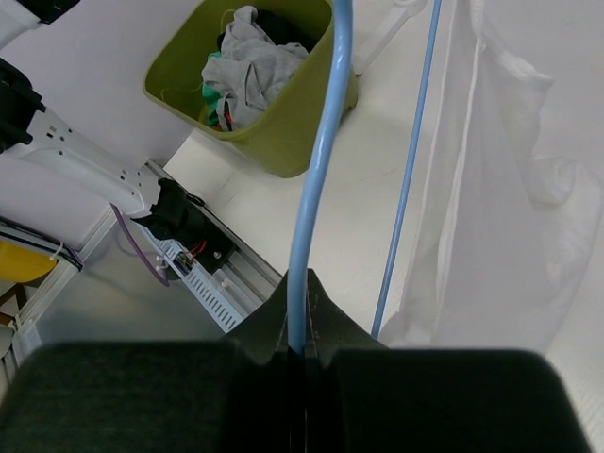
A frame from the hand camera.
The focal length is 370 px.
Find the distance between the point at (458, 342) and the camera.
=> 437 mm
What is the depth value of the point at (176, 87)?
=> 772 mm
From the viewpoint of this shot, is the point at (15, 108) under 200 mm away?
=> no
What is the depth value of the point at (92, 296)?
=> 794 mm
